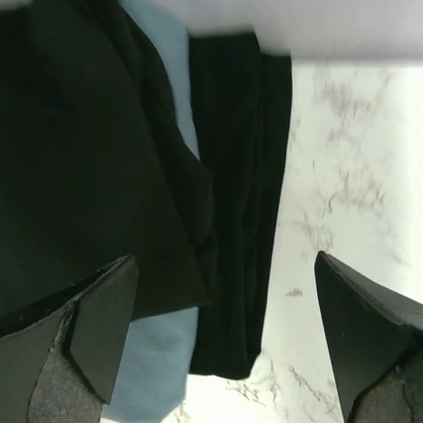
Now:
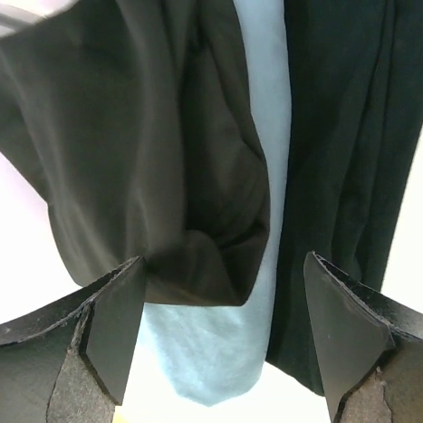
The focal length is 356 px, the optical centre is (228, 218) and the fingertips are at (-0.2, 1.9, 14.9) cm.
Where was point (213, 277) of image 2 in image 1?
[189, 280]
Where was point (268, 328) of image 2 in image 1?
[194, 340]
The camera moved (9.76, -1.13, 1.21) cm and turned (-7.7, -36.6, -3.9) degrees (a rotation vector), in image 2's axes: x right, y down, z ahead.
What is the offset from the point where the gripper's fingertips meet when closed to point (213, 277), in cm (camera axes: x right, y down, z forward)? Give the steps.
Match in image 1: (189, 280)
Lens distortion: small
With the camera's turn undone = (189, 280) rotated by (7.7, 36.6, 3.9) degrees = (432, 241)
Disparity in x = 432 - 213 = 219 px
Pixels from centre = 432 - 228 = 204 px
Depth = (focal length * move right - pixels from centre * move ahead) / disparity = (356 * 9.76 - 204 * 1.21) / 219 = (3474.56 - 246.84) / 219 = 3227.72 / 219 = 14.7 cm
Right of the camera = (x - centre x) * depth / focal length = (213 - 228) * 14.7 / 356 = -0.6 cm
Down from the camera = (y - centre y) * depth / focal length = (277 - 218) * 14.7 / 356 = 2.4 cm
Offset = (right, down, depth) - fingertips = (-0.6, 2.4, 14.7) - (-0.2, 1.9, 14.9) = (-0.4, 0.5, -0.2) cm
Between the fingers? yes
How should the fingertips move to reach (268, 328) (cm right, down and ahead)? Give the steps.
Match in image 1: (194, 340)
Lens distortion: small
With the camera's turn undone = (194, 340) rotated by (7.7, 36.6, 3.9) degrees = (431, 307)
Disparity in x = 431 - 268 = 163 px
Pixels from centre = 431 - 228 = 203 px
Depth = (focal length * move right - pixels from centre * move ahead) / disparity = (356 * 9.76 - 203 * 1.21) / 163 = (3474.56 - 245.63) / 163 = 3228.93 / 163 = 19.8 cm
Right of the camera = (x - centre x) * depth / focal length = (268 - 228) * 19.8 / 356 = 2.2 cm
Down from the camera = (y - centre y) * depth / focal length = (328 - 218) * 19.8 / 356 = 6.1 cm
Offset = (right, down, depth) - fingertips = (2.2, 6.1, 19.8) - (-0.2, 1.9, 14.9) = (2.4, 4.2, 4.9) cm
Between the fingers? no
